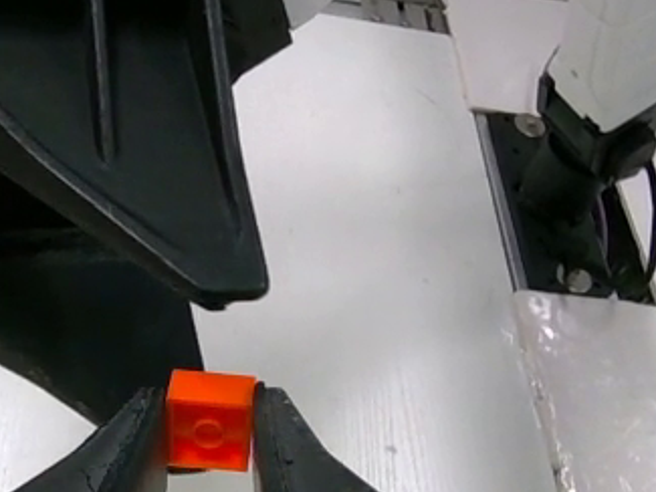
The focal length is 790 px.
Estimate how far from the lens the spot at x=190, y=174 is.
approx. 5.6 inches
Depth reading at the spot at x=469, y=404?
approx. 22.3 inches
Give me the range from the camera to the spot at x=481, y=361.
approx. 23.3 inches
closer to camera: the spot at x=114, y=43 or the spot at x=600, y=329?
the spot at x=114, y=43
